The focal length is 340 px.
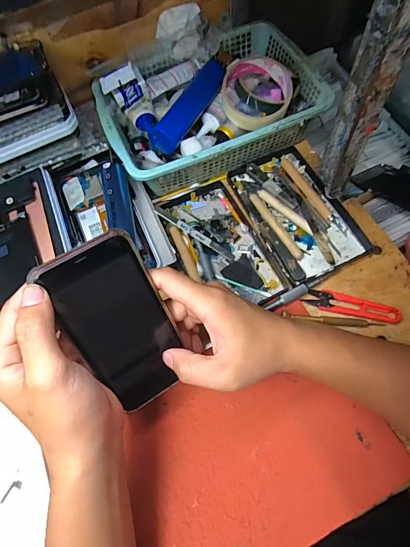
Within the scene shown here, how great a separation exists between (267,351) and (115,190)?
24.8 centimetres

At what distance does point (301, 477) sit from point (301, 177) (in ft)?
1.106

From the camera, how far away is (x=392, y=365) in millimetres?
282

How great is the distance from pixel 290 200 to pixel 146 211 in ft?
0.595

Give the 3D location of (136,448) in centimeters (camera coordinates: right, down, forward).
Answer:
(-6.7, 17.1, 32.8)

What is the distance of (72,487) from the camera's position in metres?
0.220

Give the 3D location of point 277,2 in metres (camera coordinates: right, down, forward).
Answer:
(0.148, -0.552, 0.685)

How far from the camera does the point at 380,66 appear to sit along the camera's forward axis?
276 mm

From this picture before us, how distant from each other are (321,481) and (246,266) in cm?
22.8

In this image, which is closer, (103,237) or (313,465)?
(103,237)

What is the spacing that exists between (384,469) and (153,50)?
1.788 ft

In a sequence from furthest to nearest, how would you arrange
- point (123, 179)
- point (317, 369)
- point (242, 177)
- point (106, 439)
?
point (242, 177) > point (123, 179) > point (317, 369) > point (106, 439)

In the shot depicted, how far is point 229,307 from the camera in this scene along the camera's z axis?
27.2 centimetres

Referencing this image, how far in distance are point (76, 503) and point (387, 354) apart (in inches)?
10.42

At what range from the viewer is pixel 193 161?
385mm

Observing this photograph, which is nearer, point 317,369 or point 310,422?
point 317,369

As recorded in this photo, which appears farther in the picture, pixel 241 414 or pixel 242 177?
pixel 242 177

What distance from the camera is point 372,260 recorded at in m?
0.394

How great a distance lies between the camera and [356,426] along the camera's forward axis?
31.9 cm

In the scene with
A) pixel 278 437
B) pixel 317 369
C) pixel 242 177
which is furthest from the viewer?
pixel 242 177

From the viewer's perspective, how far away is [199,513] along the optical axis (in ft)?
0.993

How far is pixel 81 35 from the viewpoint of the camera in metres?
0.401

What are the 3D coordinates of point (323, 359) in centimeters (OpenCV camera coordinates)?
(9.9, 7.2, 28.1)
